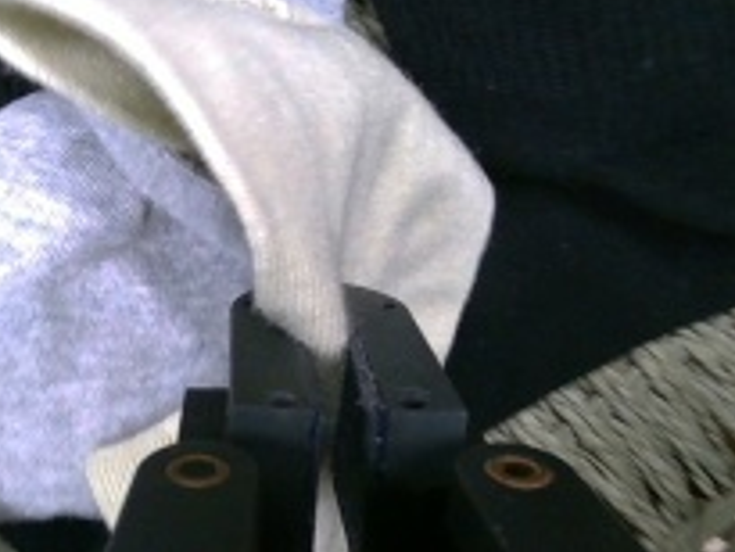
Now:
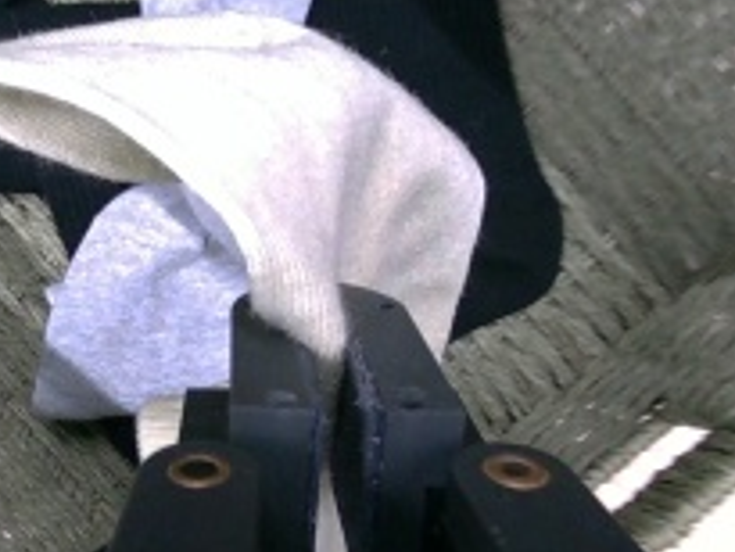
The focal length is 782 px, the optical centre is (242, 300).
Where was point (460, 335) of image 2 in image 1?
[608, 356]
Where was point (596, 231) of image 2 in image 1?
out of view
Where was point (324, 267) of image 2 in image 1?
moved
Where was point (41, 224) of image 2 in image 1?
out of view
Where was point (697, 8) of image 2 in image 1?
out of view
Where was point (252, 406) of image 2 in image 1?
on the gripper
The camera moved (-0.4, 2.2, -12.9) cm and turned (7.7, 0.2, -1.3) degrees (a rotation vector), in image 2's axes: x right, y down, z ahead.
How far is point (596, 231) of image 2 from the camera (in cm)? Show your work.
Match in image 1: out of view, so can't triangulate
Estimated depth ≈ 28.5 cm
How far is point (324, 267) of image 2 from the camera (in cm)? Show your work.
Match in image 1: it moved, so can't triangulate
Estimated depth ≈ 10.0 cm
